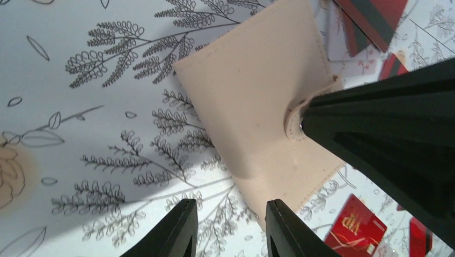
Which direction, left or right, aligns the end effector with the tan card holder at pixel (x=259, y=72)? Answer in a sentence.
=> The lateral correction needed for the tan card holder at pixel (x=259, y=72) is to the right.
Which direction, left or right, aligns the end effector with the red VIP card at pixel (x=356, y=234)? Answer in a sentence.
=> The lateral correction needed for the red VIP card at pixel (x=356, y=234) is to the right.
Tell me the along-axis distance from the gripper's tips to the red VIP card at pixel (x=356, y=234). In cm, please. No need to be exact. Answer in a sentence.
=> The along-axis distance from the fingertips to the red VIP card at pixel (x=356, y=234) works out to 7 cm.
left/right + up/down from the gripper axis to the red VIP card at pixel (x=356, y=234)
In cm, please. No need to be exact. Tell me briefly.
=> Go 11 cm right and 9 cm down.
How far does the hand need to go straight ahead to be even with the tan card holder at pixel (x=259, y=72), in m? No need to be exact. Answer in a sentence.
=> The approach-axis offset between the TCP and the tan card holder at pixel (x=259, y=72) is 0.03 m.
